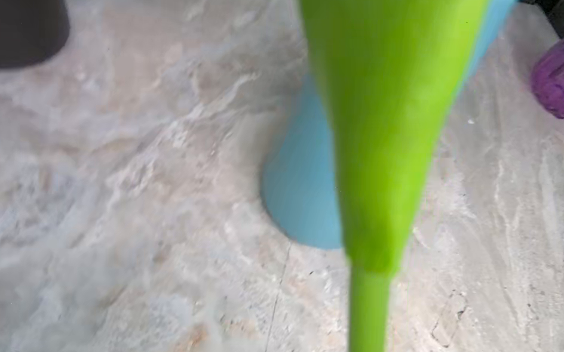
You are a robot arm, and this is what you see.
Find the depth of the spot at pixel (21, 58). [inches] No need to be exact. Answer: approximately 14 in
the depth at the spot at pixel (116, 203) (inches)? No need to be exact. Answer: approximately 13 in
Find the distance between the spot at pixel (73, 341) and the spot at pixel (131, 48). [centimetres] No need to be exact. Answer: approximately 24 cm
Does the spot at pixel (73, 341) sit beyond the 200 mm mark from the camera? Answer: yes
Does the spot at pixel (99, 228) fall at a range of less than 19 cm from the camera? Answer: no
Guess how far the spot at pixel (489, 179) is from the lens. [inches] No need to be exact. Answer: approximately 17 in
